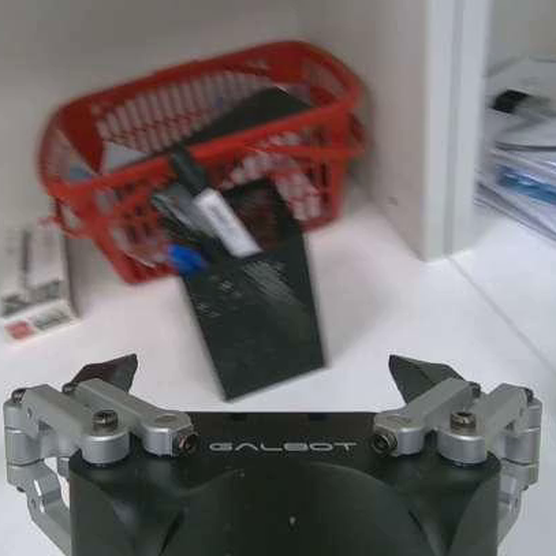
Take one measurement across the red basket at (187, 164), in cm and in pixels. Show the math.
True size: about 22.3 cm
Edges: (56, 206), (351, 113)
Size in pixels = sqrt((351 - 56)^2 + (206 - 113)^2) = 309 px
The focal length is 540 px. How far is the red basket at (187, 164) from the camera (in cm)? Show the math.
Distance from the camera = focal length * true size / size in pixels = 540 * 22.3 / 309 = 39.0 cm
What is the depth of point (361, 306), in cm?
38.0
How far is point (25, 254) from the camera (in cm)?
48.0
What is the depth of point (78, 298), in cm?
45.0
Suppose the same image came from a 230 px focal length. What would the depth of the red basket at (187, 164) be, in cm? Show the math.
Distance from the camera = focal length * true size / size in pixels = 230 * 22.3 / 309 = 16.6 cm
